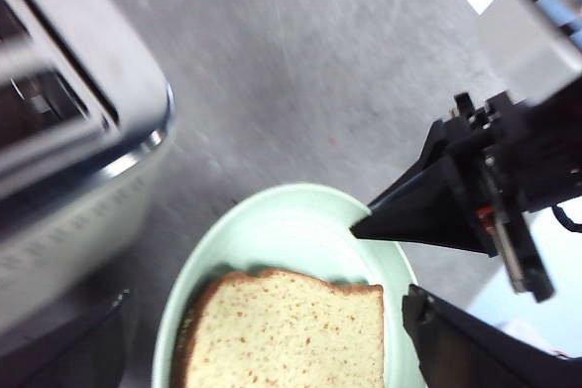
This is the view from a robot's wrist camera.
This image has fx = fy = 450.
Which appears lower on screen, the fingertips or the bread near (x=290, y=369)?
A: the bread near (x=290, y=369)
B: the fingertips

A

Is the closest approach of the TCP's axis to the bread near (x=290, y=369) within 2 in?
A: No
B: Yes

A

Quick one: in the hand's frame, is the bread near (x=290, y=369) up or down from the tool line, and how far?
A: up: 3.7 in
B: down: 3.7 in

B

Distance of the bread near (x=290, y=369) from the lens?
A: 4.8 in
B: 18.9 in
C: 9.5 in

C

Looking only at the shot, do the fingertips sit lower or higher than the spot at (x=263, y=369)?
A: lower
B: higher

B

